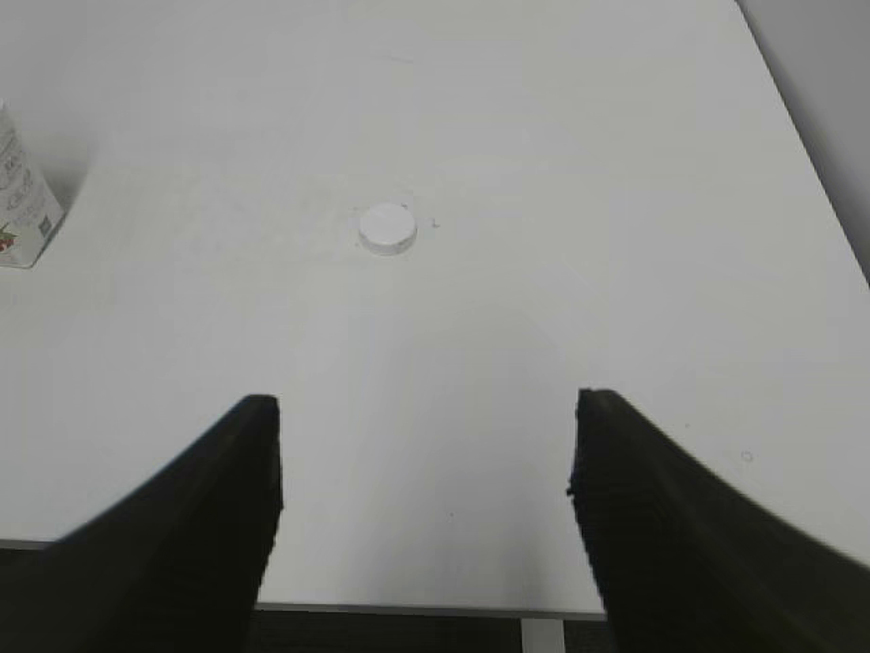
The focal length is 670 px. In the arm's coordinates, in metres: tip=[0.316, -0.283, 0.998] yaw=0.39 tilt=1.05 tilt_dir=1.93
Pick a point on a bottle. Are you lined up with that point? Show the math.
Bottle: pixel (23, 197)
Going straight down, the gripper lands at: (401, 649)
Gap right in the image ≈ -0.231 m
Gap up in the image ≈ 0.242 m
Image right, in the arm's axes = (cos(yaw), sin(yaw)) = (cos(0.39), sin(0.39)) = (0.925, 0.380)
Image up, in the arm's axes = (-sin(yaw), cos(yaw)) = (-0.380, 0.925)
Move = gap right * image right + gap up * image up = -0.231 * (0.925, 0.380) + 0.242 * (-0.380, 0.925) = (-0.306, 0.136) m
New position = tip + move = (0.316, -0.283) + (-0.306, 0.136) = (0.010, -0.147) m
Distance to move = sqrt((-0.306)^2 + 0.136^2) = 0.335 m
Lined up (within 0.02 m)? 0.335 >= 0.02, so no
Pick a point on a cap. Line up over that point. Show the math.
Cap: pixel (389, 226)
Going straight down, the gripper lands at: (401, 649)
Gap right in the image ≈ -0.012 m
Gap up in the image ≈ 0.261 m
Image right, in the arm's axes = (cos(yaw), sin(yaw)) = (cos(0.39), sin(0.39)) = (0.925, 0.380)
Image up, in the arm's axes = (-sin(yaw), cos(yaw)) = (-0.380, 0.925)
Move = gap right * image right + gap up * image up = -0.012 * (0.925, 0.380) + 0.261 * (-0.380, 0.925) = (-0.110, 0.237) m
New position = tip + move = (0.316, -0.283) + (-0.110, 0.237) = (0.206, -0.046) m
Distance to move = sqrt((-0.110)^2 + 0.237^2) = 0.261 m
Lined up before the move (within 0.02 m)? 0.261 >= 0.02, so no
